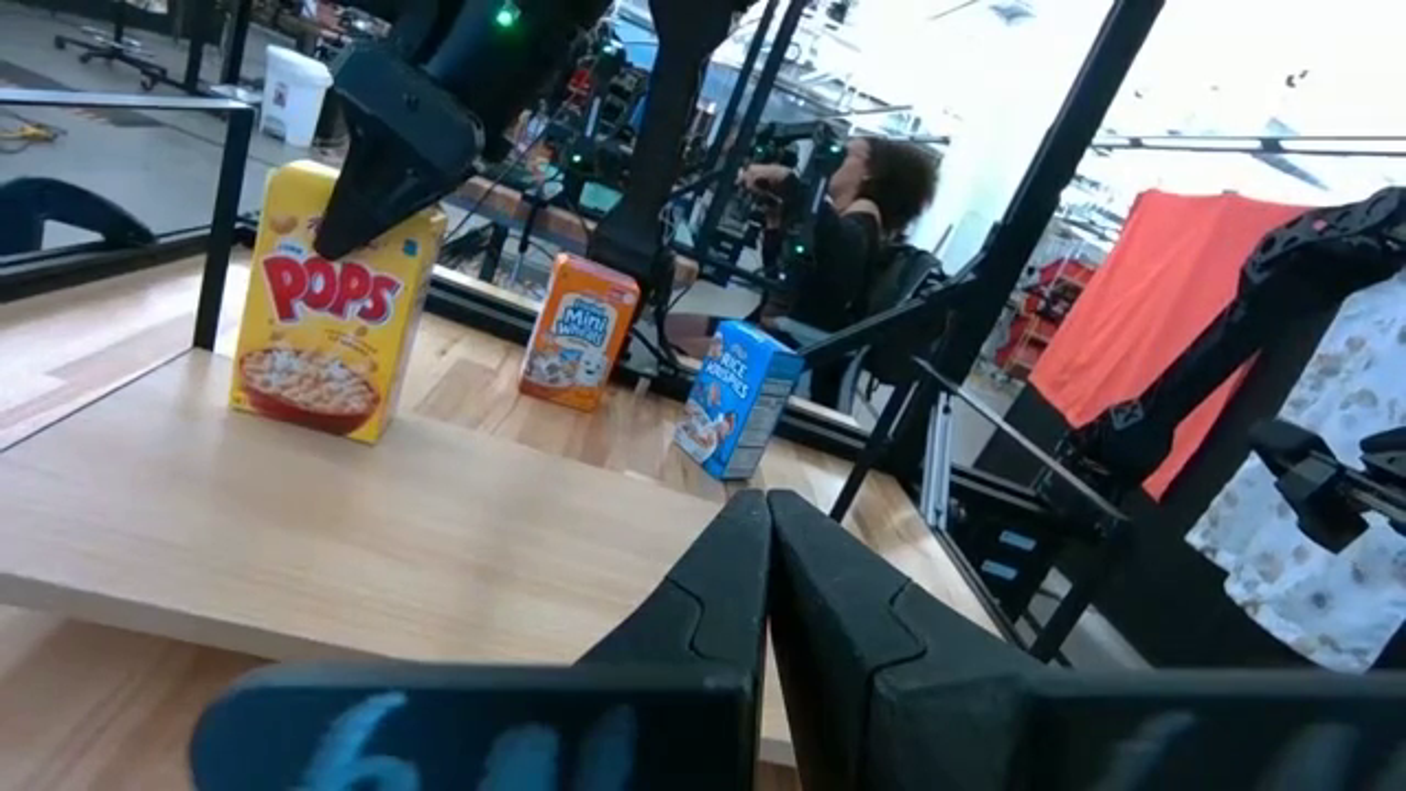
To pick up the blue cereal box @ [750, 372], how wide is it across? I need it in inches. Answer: 3.2 inches
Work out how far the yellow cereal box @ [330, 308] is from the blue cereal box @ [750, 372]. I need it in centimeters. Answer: 34.2 centimeters
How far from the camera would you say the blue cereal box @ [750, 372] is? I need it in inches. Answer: 23.9 inches
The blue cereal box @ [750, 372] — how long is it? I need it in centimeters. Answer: 12.9 centimeters
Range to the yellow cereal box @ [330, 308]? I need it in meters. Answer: 0.345 meters
